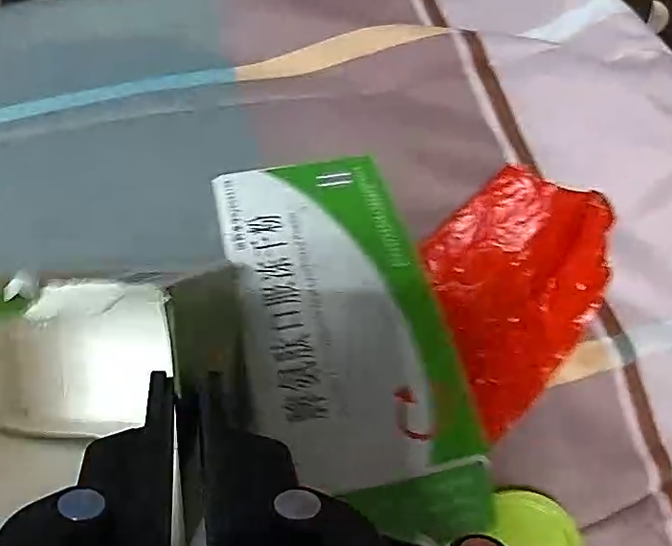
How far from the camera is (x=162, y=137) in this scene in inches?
11.42

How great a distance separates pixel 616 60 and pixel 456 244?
17.0cm

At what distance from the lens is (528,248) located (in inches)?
9.64

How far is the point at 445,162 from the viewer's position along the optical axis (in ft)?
0.980

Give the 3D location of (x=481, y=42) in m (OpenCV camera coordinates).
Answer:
(0.090, -0.129, 0.318)

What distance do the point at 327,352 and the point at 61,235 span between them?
0.143 m

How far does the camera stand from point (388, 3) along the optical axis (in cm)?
34.7

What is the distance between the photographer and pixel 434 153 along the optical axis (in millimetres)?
300

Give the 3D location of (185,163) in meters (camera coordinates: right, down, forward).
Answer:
(-0.074, -0.055, 0.283)

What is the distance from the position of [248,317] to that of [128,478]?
123 millimetres

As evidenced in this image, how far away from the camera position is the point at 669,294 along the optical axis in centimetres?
26.8

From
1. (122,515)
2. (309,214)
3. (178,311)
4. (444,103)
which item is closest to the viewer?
(122,515)

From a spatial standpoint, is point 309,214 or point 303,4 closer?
point 309,214

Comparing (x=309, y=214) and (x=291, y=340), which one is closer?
(x=291, y=340)

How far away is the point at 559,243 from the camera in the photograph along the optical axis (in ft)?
0.786

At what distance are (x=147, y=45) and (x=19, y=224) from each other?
143 millimetres

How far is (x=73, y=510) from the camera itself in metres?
0.071

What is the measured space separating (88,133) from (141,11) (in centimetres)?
10.6

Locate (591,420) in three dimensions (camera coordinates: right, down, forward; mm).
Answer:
(113, 62, 232)

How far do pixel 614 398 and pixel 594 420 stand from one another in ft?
0.051

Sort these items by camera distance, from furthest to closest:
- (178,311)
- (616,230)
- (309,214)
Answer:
1. (616,230)
2. (309,214)
3. (178,311)

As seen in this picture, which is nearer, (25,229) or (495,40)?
(25,229)

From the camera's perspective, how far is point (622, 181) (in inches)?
11.48
